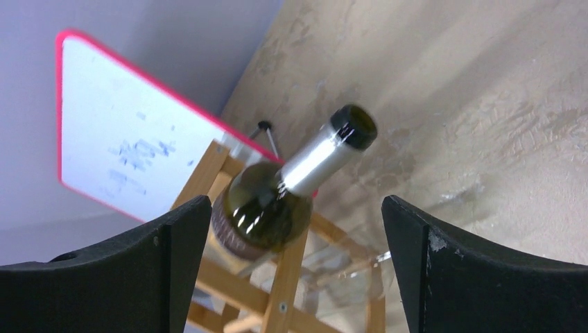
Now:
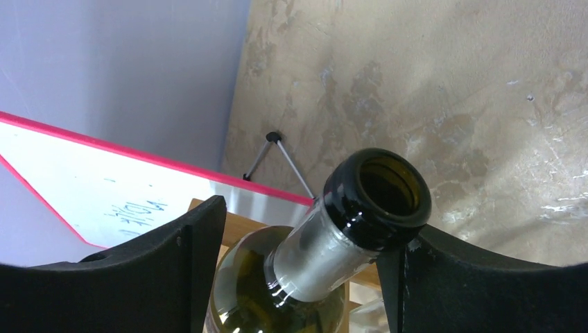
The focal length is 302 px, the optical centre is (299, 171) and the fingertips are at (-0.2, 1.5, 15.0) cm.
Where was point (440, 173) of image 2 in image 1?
[384, 168]
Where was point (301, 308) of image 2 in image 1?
[291, 200]
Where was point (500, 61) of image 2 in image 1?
[432, 99]
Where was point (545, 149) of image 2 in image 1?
[447, 158]
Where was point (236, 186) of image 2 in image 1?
[242, 142]
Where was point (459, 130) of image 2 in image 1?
[402, 139]
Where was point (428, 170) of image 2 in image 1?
[377, 164]
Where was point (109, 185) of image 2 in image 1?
[133, 120]
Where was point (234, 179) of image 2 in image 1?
[242, 136]
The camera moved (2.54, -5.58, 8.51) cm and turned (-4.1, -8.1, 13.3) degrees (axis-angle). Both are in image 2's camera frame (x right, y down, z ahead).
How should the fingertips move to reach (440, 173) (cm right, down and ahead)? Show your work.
Same point in image 1: (384, 168)
Lens distortion: small
Corrected for the turn = (384, 168) rotated by (4.1, 8.1, -13.3) degrees = (427, 120)
Parallax in y = 120 − 173 = -53 px
Pixels from centre = 120 − 171 = -51 px
Depth = (focal length × move down − pixels from centre × move ahead) / parallax = (302 × (-5.58) − (-51) × 8.51) / (-53) = (-1685.16 − (-434.01)) / (-53) = -1251.15 / (-53) = 23.6 cm
Right of the camera = (x − centre x) × depth / focal length = (440 − 299) × 23.6 / 302 = 11.0 cm
Down from the camera = (y − centre y) × depth / focal length = (173 − 171) × 23.6 / 302 = 0.2 cm
Offset = (right, down, depth) − fingertips = (11.0, 0.2, 23.6) − (-0.2, 1.5, 15.0) = (11.2, -1.3, 8.6) cm
Would the fingertips close on that exact spot? no
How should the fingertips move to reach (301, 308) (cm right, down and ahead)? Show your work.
Same point in image 1: (291, 200)
Lens distortion: small
Corrected for the turn = (291, 200) rotated by (4.1, 8.1, -13.3) degrees = (338, 175)
Parallax in y = 175 − 308 = -133 px
Pixels from centre = 175 − 171 = 4 px
Depth = (focal length × move down − pixels from centre × move ahead) / parallax = (302 × (-5.58) − 4 × 8.51) / (-133) = (-1685.16 − 34.04) / (-133) = -1719.2 / (-133) = 12.9 cm
Right of the camera = (x − centre x) × depth / focal length = (301 − 299) × 12.9 / 302 = 0.1 cm
Down from the camera = (y − centre y) × depth / focal length = (308 − 171) × 12.9 / 302 = 5.9 cm
Offset = (right, down, depth) − fingertips = (0.1, 5.9, 12.9) − (-0.2, 1.5, 15.0) = (0.3, 4.4, -2.1) cm
Would the fingertips close on that exact spot? maybe
